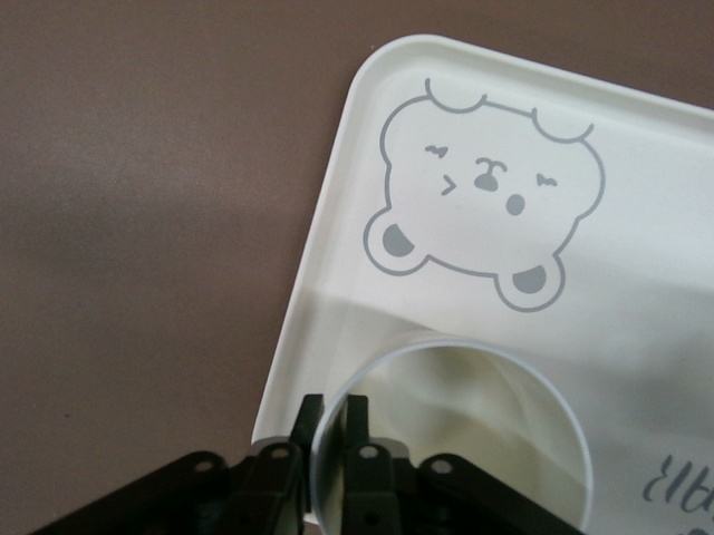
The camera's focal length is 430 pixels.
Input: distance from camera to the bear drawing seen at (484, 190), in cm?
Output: 19.7 centimetres
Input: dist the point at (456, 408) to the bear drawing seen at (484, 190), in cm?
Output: 10.1 centimetres
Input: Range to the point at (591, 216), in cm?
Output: 19.5 centimetres
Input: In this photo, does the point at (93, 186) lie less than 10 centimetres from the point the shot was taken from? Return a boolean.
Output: false
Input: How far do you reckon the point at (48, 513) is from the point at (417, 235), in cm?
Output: 22.4 centimetres
